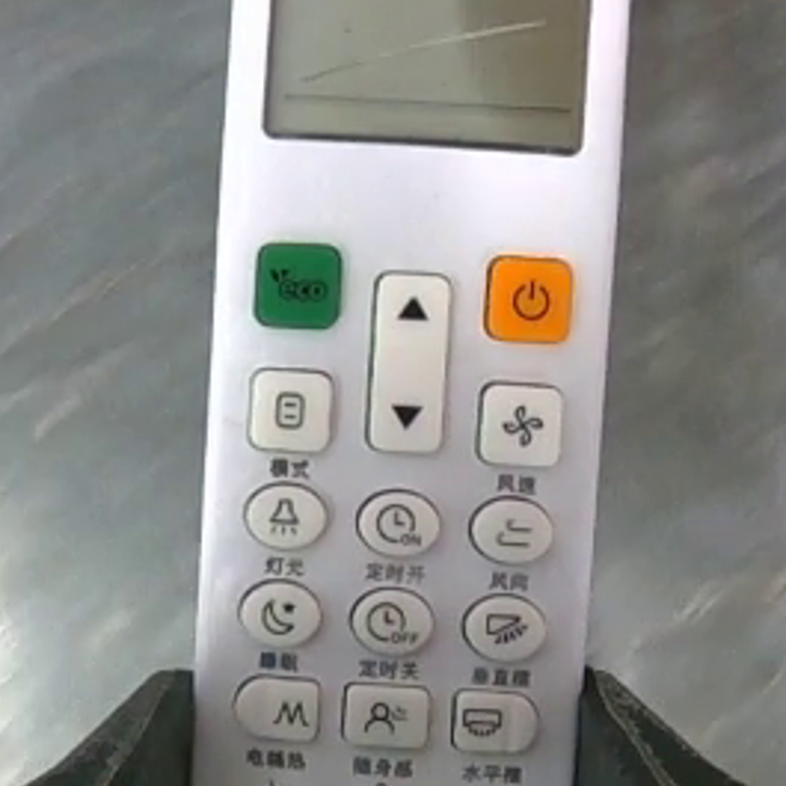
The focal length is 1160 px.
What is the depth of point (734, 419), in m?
0.172
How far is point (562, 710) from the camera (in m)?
0.135
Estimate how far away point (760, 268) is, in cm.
16.9
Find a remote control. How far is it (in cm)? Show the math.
Location: (425, 81)
Edges: (212, 380), (600, 403)
Size in the image = sqrt((600 - 212)^2 + (403 - 380)^2) = 389 px
True size: about 4.4 cm
Depth = focal length * true size / size in the image = 1160 * 4.4 / 389 = 13.1 cm
